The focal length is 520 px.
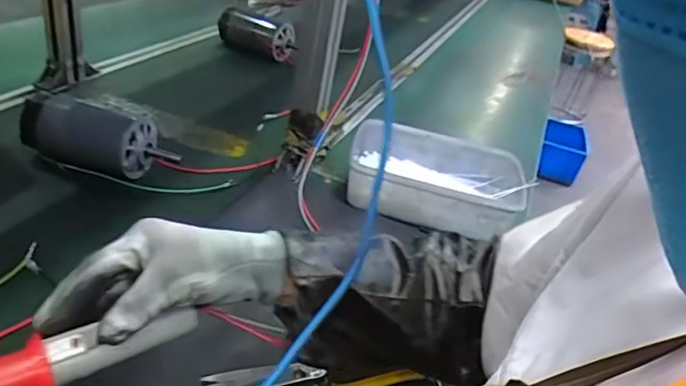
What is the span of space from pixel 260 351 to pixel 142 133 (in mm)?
338

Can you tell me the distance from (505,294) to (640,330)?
0.458ft

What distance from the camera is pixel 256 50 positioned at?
1.11 metres

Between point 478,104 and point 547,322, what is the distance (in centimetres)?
218.4

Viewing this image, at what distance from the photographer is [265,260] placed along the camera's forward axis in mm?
378

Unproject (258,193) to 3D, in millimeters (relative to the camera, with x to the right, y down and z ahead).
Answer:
(-112, 1, 679)

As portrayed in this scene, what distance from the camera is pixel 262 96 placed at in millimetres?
1008

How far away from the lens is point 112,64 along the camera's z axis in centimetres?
95.2

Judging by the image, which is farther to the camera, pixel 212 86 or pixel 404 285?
pixel 212 86

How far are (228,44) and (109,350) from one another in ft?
2.91

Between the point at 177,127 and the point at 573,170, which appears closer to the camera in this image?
the point at 177,127

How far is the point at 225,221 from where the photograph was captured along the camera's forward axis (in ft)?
2.14

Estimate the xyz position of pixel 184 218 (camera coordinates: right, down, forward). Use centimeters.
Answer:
(-19.5, 3.1, 63.1)

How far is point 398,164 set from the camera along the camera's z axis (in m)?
0.78

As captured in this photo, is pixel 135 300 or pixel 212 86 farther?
pixel 212 86

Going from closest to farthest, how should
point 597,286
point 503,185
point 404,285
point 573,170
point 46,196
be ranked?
point 597,286 < point 404,285 < point 46,196 < point 503,185 < point 573,170

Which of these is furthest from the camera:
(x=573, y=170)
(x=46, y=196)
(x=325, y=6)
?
(x=573, y=170)

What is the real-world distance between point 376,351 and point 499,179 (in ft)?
1.42

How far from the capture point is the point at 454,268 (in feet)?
1.36

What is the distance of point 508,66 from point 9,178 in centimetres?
220.8

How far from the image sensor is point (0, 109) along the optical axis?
744mm

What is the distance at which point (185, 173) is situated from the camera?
2.240 feet

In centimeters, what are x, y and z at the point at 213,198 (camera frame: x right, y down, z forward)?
(-16.3, 0.7, 64.8)
